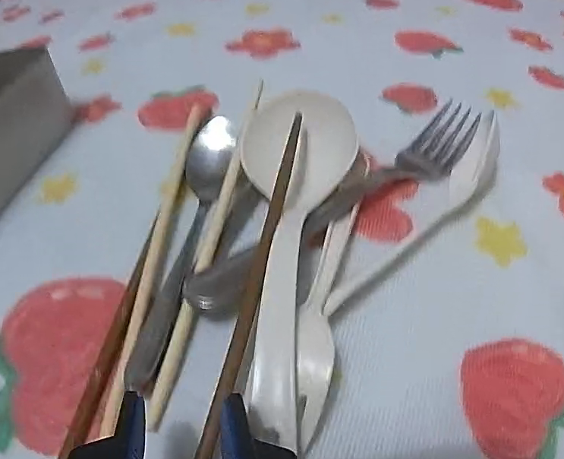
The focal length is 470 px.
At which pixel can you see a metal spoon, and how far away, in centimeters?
(212, 154), 21.7 centimeters

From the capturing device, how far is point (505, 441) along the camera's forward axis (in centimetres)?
13.1

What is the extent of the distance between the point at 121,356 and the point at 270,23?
0.314 metres

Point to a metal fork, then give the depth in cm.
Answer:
[436, 147], 23.8 cm

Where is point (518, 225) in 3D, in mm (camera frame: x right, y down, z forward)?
(111, -5, 199)

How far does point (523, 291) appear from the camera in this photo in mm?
173

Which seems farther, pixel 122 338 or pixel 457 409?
pixel 122 338

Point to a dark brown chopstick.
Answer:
(258,268)

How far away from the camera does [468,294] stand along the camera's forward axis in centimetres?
17.3

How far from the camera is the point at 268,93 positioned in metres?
0.286

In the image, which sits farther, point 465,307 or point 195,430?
point 465,307

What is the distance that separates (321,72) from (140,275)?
19.2 cm

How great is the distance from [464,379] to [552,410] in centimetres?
3.7

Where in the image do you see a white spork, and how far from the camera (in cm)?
[474, 169], 21.7 cm

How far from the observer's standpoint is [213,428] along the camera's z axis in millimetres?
137

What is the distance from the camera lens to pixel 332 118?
21.3 cm

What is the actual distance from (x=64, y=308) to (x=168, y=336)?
5.0 centimetres

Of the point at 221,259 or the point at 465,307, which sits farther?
the point at 221,259

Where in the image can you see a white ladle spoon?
(309,147)

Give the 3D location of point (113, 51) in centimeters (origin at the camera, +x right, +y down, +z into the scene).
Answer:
(-13.7, -15.9, 36.7)

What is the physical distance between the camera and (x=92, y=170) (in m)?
0.242

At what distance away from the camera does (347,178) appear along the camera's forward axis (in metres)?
0.204
